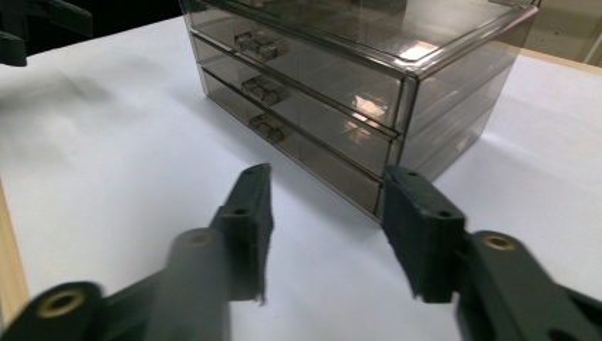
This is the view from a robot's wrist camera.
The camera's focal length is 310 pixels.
1. pixel (182, 91) vs pixel (321, 178), which is further away
pixel (182, 91)
2. Pixel (577, 216) — depth? In centimeters, please. No need to be exact. Just the number.
19
3. Is pixel (203, 151) out past 20 centimeters from the camera? Return a boolean.
true
4. If I'm looking through this camera, how far away is pixel (33, 228)? In centimeters, please. No need to be exact. Just the number.
21
5. What's the camera's distance to pixel (571, 237)? In centimeters, please. No need to be exact. Just the number.
18
6. What is the depth value of pixel (457, 196)? In centimeters, please. No need to be exact. Just the number.
21
7. Length of the straight line joining pixel (321, 178) and pixel (577, 216)? In centimeters, please. No need to be exact. Just the number.
16
